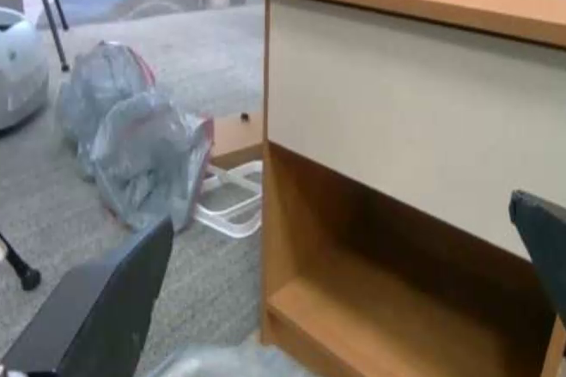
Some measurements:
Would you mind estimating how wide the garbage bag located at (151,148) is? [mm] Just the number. 242
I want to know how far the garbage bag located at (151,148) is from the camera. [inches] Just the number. 37.7
